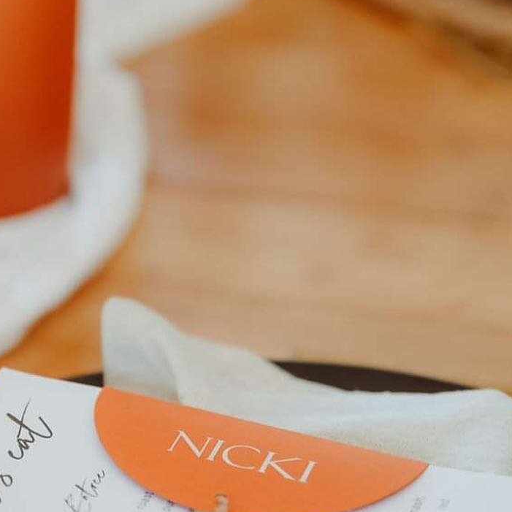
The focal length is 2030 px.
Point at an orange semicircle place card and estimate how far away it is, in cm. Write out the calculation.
Position in the image: (241, 463)
Edge pixels: (96, 430), (409, 483)
Apparent span = sqrt((409 - 96)**2 + (483 - 430)**2) = 317 px
Physical span ~ 8.5 cm
Depth = focal length * physical span / apparent span = 2030 * 8.5 / 317 = 54.4 cm
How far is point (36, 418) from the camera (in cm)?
55.9
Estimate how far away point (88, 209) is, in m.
0.789
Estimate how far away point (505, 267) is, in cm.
75.8
